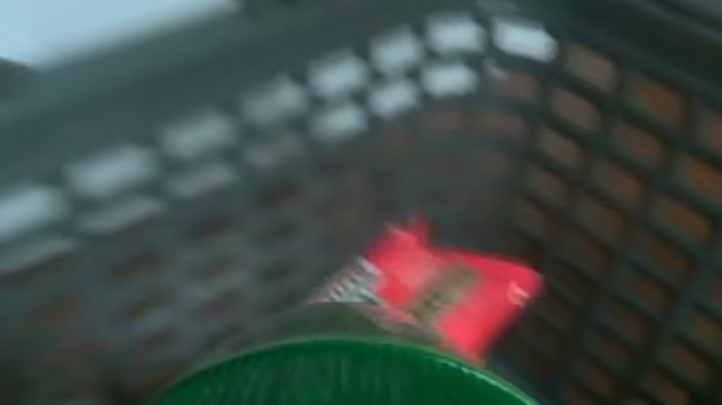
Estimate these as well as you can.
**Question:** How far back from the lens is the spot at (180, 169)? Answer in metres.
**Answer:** 0.262 metres

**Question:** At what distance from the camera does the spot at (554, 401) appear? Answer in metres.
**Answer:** 0.424 metres

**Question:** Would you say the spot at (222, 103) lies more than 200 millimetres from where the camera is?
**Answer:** yes

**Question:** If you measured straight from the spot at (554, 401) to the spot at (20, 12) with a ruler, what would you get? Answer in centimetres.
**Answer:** 40.3 centimetres

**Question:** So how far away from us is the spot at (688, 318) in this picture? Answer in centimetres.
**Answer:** 34.9 centimetres

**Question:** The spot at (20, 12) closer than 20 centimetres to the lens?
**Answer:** no

